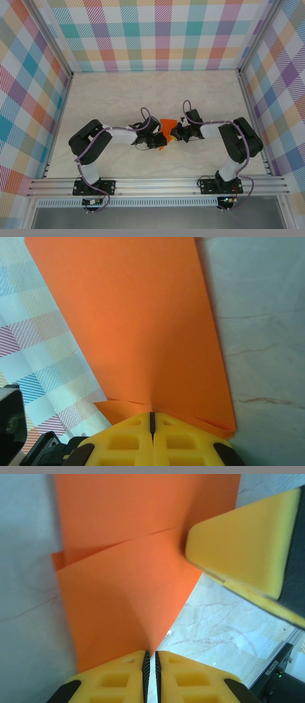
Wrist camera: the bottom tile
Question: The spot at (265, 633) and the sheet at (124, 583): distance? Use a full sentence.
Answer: The Euclidean distance from the spot at (265, 633) to the sheet at (124, 583) measures 0.238 metres.

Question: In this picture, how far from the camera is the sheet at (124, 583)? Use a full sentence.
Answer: The sheet at (124, 583) has a depth from the camera of 0.071 metres.

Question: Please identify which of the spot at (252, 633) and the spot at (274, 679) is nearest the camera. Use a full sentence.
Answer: Of the spot at (252, 633) and the spot at (274, 679), nearest the camera position is the spot at (252, 633).

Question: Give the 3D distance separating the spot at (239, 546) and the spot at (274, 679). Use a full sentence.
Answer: Measured in 3D, the distance from the spot at (239, 546) to the spot at (274, 679) is 0.332 metres.

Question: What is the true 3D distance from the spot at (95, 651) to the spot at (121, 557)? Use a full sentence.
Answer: The actual distance between the spot at (95, 651) and the spot at (121, 557) is close to 0.037 metres.

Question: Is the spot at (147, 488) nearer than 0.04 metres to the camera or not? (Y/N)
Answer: N

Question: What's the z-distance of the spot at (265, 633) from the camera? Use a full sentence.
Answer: The spot at (265, 633) sits 0.238 metres from the camera.

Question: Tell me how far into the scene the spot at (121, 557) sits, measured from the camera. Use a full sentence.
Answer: The distance from the camera to the spot at (121, 557) is 0.067 metres.

